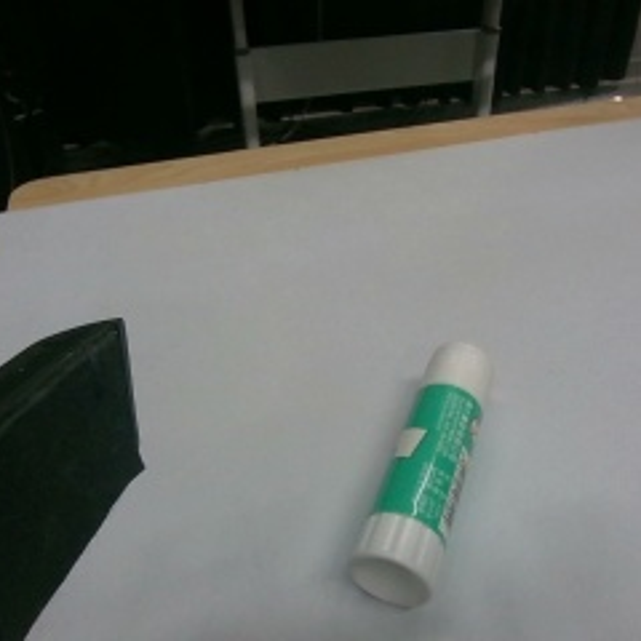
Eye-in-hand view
### Depth to the glue stick, please.
0.159 m or so.

### Measure the width of the glue stick from the image.
The glue stick: about 0.022 m.

